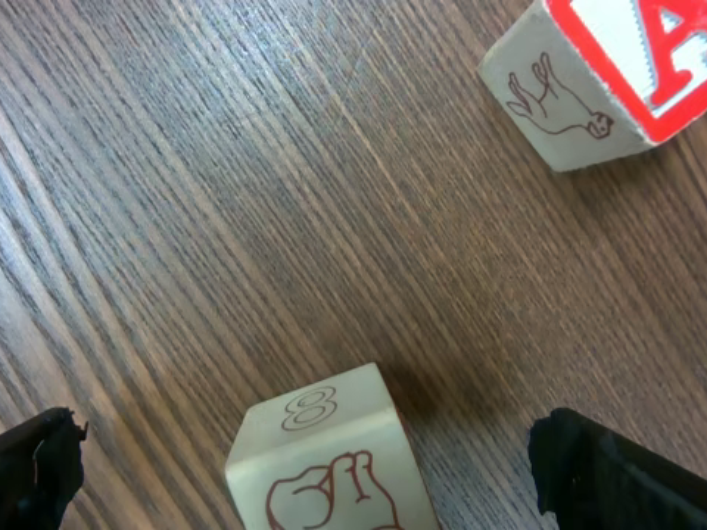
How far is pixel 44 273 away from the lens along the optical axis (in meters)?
0.10

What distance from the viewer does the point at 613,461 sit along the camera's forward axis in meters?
0.08

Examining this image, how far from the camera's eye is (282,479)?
7.4 centimetres

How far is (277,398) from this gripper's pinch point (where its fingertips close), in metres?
0.01

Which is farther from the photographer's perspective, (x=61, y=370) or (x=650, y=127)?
(x=61, y=370)

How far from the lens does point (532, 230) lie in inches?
4.22

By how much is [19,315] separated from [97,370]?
0.069ft

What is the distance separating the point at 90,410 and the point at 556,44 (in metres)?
0.12

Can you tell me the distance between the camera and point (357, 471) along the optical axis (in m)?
0.07

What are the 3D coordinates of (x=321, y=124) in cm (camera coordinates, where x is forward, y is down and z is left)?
(10.2, -3.0, 0.7)

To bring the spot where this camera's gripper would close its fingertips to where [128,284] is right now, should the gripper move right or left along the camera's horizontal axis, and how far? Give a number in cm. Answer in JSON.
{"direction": "left", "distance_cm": 4.1}

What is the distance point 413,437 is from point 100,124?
97 mm

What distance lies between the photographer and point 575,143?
3.62 inches

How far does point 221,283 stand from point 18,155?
5.2 centimetres

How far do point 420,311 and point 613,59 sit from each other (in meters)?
0.06

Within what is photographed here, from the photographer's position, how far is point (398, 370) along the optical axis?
10.6cm

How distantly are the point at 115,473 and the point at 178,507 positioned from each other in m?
0.02

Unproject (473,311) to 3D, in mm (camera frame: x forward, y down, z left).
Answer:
(107, 10, -26)

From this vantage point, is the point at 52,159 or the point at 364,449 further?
the point at 52,159

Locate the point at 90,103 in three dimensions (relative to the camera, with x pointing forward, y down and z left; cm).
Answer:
(9.9, -3.5, 5.7)

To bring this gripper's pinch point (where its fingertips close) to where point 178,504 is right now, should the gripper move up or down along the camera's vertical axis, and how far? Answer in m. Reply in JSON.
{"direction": "down", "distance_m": 0.020}

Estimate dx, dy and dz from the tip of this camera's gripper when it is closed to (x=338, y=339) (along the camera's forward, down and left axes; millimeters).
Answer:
(10, -18, -5)

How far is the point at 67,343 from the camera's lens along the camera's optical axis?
101mm

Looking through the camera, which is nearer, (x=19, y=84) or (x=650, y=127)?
(x=650, y=127)

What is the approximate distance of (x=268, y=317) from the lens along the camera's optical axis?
0.341ft
